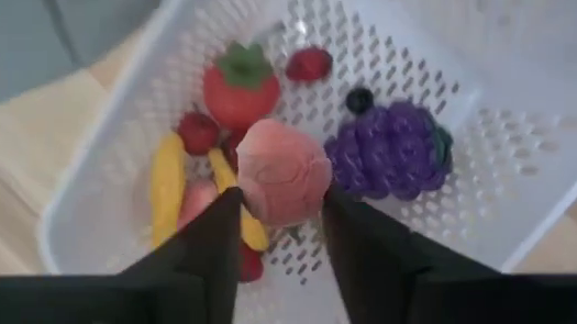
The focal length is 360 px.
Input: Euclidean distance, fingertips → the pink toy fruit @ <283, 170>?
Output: About 17 millimeters.
